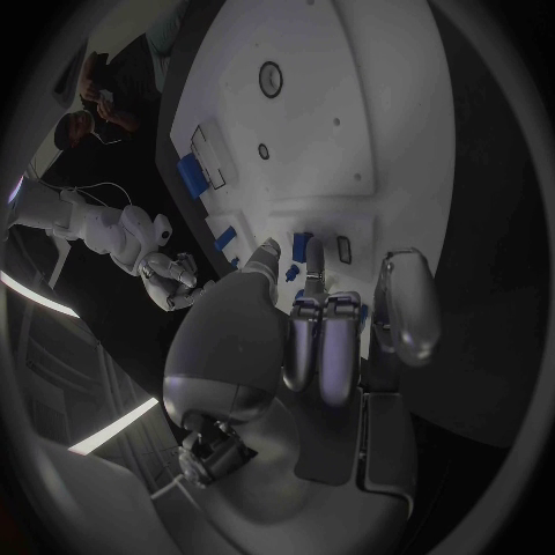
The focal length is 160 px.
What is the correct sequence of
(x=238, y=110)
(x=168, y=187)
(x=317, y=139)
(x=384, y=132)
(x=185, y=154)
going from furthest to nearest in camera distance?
1. (x=168, y=187)
2. (x=185, y=154)
3. (x=238, y=110)
4. (x=317, y=139)
5. (x=384, y=132)

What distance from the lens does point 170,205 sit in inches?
21.27

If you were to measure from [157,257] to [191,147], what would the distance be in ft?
0.56

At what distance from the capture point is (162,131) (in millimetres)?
254

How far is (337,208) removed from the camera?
0.396ft

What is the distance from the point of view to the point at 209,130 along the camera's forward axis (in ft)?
0.46

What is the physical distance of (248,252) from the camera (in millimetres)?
267

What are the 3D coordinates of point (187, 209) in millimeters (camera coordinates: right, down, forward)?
(-306, -186, 462)

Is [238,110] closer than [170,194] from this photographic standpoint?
Yes

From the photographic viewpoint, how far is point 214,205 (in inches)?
10.97

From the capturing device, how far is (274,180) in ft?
0.45

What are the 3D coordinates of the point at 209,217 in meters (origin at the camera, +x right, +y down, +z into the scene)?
(-0.144, -0.102, 0.303)

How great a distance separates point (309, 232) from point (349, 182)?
0.06 metres

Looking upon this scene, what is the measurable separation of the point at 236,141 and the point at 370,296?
0.652 ft

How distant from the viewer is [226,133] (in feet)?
0.48

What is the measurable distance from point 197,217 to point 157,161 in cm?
26.6

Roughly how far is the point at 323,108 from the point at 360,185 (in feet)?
0.15

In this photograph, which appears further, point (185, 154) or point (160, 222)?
point (160, 222)

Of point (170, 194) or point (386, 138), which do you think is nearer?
point (386, 138)

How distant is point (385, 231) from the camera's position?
10.0 cm

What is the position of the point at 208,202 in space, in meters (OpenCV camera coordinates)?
(-0.144, -0.125, 0.292)

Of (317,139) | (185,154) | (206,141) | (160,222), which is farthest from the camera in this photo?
(160,222)

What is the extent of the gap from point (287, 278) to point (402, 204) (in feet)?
0.52
